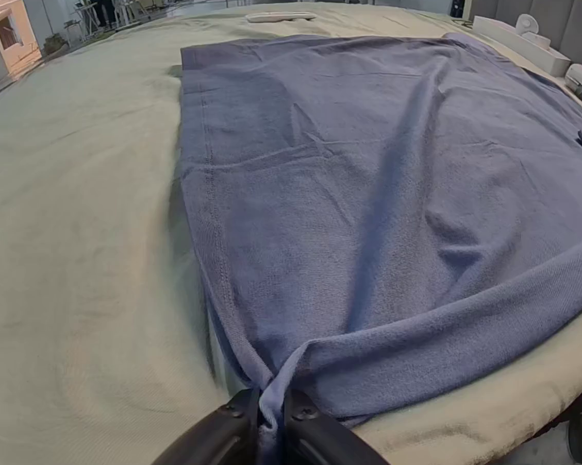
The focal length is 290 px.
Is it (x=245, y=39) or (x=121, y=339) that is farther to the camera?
(x=245, y=39)

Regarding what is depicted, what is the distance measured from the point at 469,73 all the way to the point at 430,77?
0.125m

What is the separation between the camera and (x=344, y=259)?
138mm

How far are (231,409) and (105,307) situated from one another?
0.088m

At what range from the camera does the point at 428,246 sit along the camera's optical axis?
142 millimetres

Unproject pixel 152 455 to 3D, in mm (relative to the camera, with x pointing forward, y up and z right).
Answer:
(83, -86, -54)

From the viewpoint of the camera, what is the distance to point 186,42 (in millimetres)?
435

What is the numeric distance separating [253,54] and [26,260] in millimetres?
314

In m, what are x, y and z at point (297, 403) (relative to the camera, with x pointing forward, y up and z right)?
(0.084, -0.055, 0.002)

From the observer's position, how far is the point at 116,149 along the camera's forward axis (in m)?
0.210

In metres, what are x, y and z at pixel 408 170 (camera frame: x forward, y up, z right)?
(0.167, 0.039, 0.070)

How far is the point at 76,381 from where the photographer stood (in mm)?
99

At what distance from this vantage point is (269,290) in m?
0.128

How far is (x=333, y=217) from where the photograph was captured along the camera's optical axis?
154mm

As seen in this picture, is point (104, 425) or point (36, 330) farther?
point (36, 330)

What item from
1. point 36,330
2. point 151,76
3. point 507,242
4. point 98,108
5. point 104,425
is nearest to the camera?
point 104,425

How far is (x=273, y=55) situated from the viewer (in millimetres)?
308

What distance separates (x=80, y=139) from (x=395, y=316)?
30.5cm

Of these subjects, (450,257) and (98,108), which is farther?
(98,108)

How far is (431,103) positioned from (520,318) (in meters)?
0.204

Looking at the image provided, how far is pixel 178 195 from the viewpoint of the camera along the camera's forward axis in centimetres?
17.0

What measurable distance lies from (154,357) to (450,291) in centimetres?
14.1

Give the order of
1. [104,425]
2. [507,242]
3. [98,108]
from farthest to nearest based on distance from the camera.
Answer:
[98,108] → [507,242] → [104,425]
